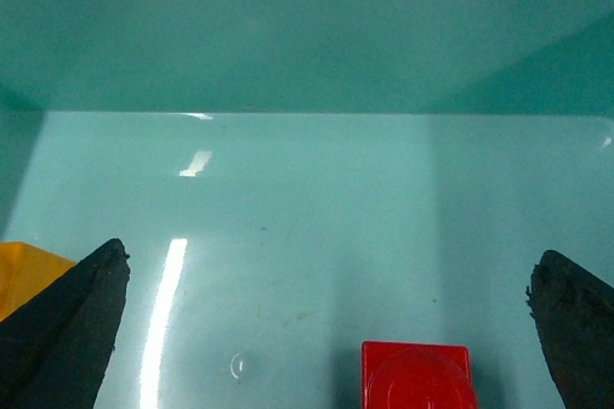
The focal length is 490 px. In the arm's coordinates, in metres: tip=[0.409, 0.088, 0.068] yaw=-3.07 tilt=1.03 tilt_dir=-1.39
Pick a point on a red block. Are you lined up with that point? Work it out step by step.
Red block: pixel (419, 382)
Where the gripper would land, going straight down: (352, 326)
Gap right in the image ≈ 0.019 m
Gap up in the image ≈ -0.021 m
Image right, in the arm's axes = (cos(yaw), sin(yaw)) = (cos(-3.07), sin(-3.07)) = (-0.997, -0.072)
Image up, in the arm's axes = (-sin(yaw), cos(yaw)) = (0.072, -0.997)
Move = gap right × image right + gap up × image up = 0.019 × (-0.997, -0.072) + (-0.021) × (0.072, -0.997) = (-0.020, 0.020) m
New position = tip + move = (0.409, 0.088) + (-0.020, 0.020) = (0.389, 0.108) m
Length of the move = √((-0.020)² + 0.020²) = 0.028 m
Lined up (within 0.02 m)? 0.028 ≥ 0.02, so no
